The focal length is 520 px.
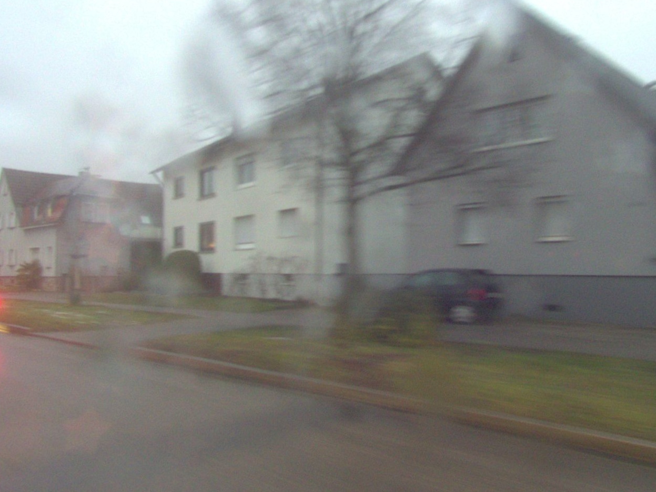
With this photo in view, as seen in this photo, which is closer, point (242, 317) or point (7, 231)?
point (242, 317)

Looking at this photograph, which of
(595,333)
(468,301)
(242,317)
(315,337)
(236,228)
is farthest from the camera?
(236,228)

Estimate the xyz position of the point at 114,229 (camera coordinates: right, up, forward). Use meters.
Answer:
(-15.65, 1.15, 39.15)

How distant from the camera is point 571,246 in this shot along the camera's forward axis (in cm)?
1362

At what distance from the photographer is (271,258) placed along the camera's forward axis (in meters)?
22.1

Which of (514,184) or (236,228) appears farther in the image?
(236,228)

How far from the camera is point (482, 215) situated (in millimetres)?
15652

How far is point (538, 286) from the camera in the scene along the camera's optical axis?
1418 centimetres

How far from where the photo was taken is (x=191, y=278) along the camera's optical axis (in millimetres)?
25595

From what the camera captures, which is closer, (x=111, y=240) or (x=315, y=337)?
(x=315, y=337)

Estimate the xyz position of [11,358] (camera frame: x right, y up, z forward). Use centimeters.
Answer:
(-552, -191, 931)

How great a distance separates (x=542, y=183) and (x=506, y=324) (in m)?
4.11

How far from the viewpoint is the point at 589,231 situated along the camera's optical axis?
1329 centimetres

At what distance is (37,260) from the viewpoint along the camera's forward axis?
128 ft

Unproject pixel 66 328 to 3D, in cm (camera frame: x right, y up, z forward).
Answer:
(-661, -202, 1345)

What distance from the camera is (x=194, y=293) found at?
82.6 ft

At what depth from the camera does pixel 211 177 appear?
27660 mm

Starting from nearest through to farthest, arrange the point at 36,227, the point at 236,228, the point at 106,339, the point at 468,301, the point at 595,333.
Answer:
1. the point at 595,333
2. the point at 106,339
3. the point at 468,301
4. the point at 236,228
5. the point at 36,227

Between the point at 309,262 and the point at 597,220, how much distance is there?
10414mm

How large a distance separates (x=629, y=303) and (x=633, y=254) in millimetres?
1164

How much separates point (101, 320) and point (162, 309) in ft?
17.8

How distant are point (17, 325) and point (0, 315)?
8.45ft

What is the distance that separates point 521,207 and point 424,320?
7485 millimetres
